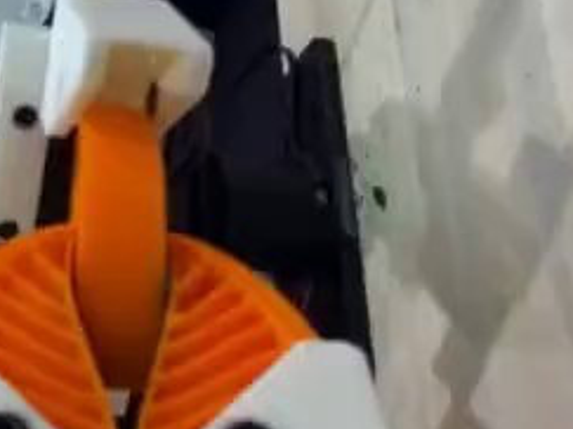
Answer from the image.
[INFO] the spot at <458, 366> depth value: 0.369 m.
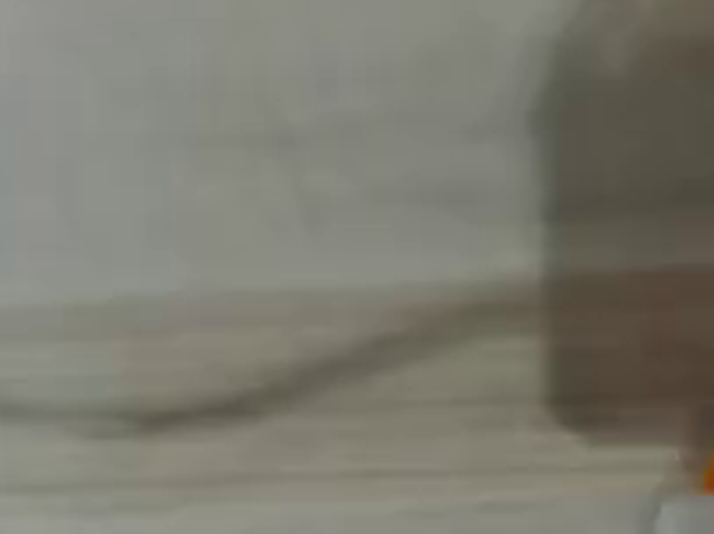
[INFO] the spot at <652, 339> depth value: 0.211 m.
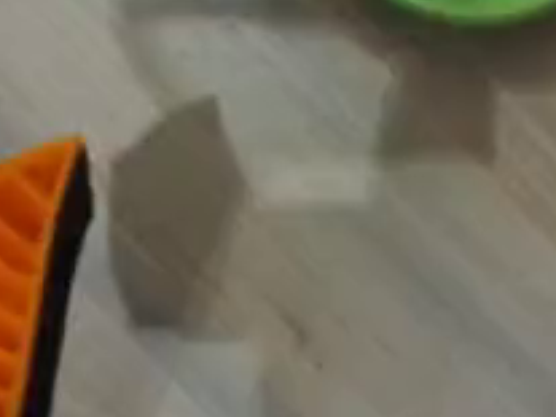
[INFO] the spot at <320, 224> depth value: 0.291 m.
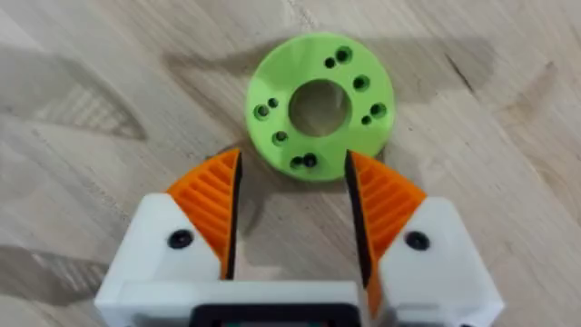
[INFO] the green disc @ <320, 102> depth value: 0.212 m.
